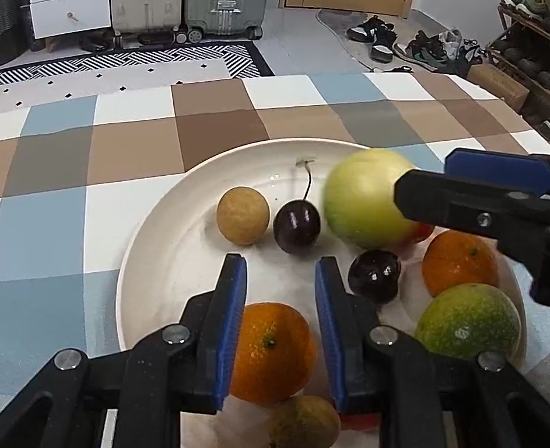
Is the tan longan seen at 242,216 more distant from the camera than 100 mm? Yes
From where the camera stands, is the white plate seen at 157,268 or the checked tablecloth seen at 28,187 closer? It looks like the white plate is nearer.
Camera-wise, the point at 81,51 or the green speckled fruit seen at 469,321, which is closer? The green speckled fruit seen at 469,321, it seems.
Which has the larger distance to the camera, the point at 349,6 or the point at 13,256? the point at 349,6
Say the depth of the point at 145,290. That's 189 mm.
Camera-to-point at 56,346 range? 175 mm, roughly.
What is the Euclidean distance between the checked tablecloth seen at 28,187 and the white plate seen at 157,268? Somewhere around 145 mm.
